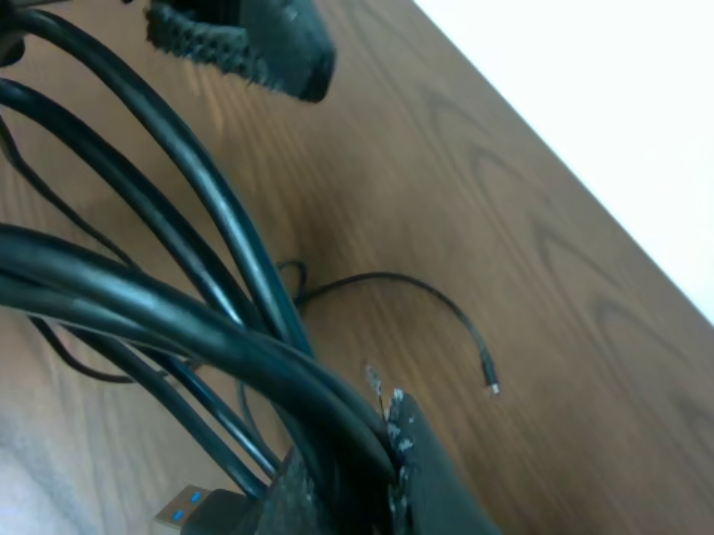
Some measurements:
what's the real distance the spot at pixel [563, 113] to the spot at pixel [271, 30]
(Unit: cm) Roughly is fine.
about 50 centimeters
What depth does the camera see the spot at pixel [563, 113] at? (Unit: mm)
about 531 millimeters
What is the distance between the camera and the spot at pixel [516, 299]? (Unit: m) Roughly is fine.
about 0.43 meters
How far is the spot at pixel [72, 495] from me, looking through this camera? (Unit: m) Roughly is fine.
about 0.27 meters
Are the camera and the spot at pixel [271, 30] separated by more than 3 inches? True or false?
true
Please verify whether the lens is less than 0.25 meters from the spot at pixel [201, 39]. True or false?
true
